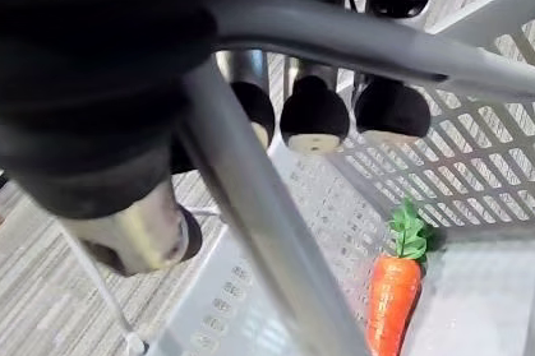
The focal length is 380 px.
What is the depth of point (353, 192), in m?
0.377
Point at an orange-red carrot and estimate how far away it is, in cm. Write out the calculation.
Location: (397, 276)
Edge pixels: (368, 311), (406, 321)
Span in pixels = sqrt((406 - 368)^2 + (321 - 311)^2) = 39 px
Physical span: about 3.3 cm
Distance from the camera = focal length * physical span / span in pixels = 380 * 3.3 / 39 = 32.2 cm
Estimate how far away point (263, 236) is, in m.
0.073
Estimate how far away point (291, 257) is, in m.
0.074
